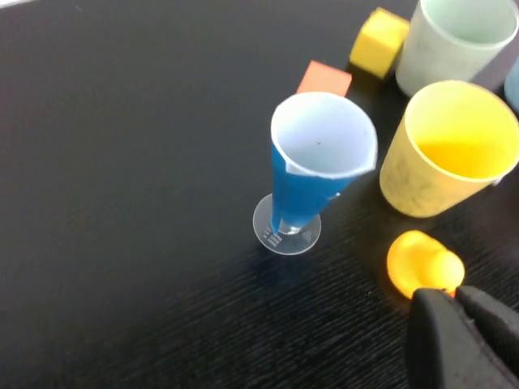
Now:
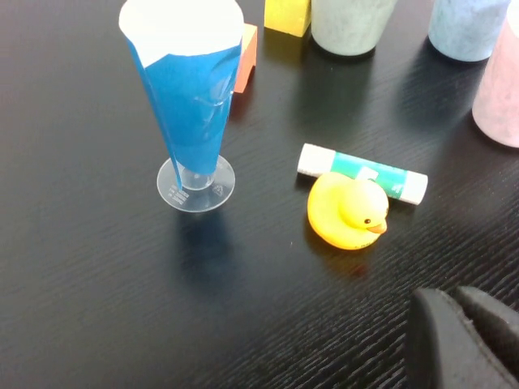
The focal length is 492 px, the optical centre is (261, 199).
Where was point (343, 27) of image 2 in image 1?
[429, 83]
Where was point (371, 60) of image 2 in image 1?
hidden
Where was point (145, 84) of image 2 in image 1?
[278, 177]
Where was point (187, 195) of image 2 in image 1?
[280, 239]
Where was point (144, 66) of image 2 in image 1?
[287, 171]
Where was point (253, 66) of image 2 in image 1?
hidden
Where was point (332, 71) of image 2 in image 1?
hidden
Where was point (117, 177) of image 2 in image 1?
[219, 215]
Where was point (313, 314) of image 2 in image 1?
[387, 362]
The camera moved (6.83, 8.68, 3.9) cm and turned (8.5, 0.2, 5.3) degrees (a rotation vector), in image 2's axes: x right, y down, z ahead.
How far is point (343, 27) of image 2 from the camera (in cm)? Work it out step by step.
In image 1: (429, 83)
Lens distortion: small
Without the rotation = (429, 83) rotated by (-8.5, -0.2, -5.3) degrees = (415, 144)
Disparity in y = 144 − 27 = 117 px
Pixels from centre = 144 − 199 = -55 px
Depth = (focal length × move down − pixels from centre × move ahead) / disparity = (492 × 8.68 − (-55) × 3.9) / 117 = (4270.56 − (-214.5)) / 117 = 4485.06 / 117 = 38.3 cm
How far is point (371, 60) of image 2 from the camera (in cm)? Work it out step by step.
In image 1: hidden, so can't triangulate
Estimated depth ≈ 43.4 cm
